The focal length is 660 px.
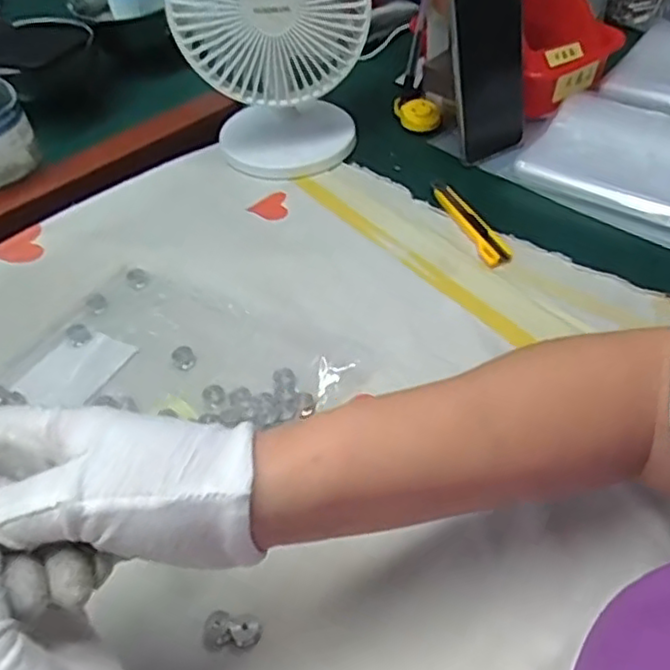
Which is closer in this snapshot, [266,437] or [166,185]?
[266,437]

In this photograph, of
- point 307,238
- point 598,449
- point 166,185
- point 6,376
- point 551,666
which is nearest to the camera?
point 598,449

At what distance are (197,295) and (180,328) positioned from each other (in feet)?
0.12

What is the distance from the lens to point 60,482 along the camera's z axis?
0.24 metres

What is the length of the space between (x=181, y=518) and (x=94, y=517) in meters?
0.03

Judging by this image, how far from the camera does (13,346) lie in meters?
0.53

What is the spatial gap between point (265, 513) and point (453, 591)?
161 millimetres

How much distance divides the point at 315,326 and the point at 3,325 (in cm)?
24.5

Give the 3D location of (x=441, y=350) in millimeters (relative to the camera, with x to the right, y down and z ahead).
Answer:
(80, 12, 485)

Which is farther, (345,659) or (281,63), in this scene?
(281,63)

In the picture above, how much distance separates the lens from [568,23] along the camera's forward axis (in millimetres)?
737

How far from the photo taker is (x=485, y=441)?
0.917ft

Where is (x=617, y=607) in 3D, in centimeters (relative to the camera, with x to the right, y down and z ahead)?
(13.3, 12.8, 29.4)

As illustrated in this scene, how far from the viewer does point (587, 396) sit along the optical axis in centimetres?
29.3

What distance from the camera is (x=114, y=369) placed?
1.655 feet

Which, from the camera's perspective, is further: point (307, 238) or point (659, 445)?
point (307, 238)

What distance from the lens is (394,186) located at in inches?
25.08

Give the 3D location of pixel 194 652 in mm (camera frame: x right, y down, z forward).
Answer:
(-71, 164, 346)

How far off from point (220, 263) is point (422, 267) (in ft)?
0.55

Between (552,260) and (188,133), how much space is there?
391 millimetres

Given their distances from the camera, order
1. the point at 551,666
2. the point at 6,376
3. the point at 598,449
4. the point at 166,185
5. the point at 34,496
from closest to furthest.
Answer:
the point at 34,496
the point at 598,449
the point at 551,666
the point at 6,376
the point at 166,185

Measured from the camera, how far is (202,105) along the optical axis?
0.73m

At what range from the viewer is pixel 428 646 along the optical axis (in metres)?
0.34
